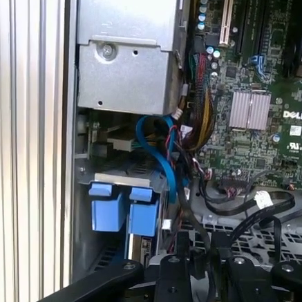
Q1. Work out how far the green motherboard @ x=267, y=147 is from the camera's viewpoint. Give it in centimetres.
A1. Roughly 32.3 cm

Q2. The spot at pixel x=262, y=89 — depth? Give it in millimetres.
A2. Roughly 311 mm

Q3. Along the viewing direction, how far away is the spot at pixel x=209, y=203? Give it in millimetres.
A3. Roughly 358 mm

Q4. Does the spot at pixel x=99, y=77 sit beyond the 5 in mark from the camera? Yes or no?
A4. Yes

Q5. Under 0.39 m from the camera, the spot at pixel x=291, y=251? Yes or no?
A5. Yes

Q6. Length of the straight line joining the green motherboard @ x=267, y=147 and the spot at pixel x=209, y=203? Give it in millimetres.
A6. Roughly 104 mm

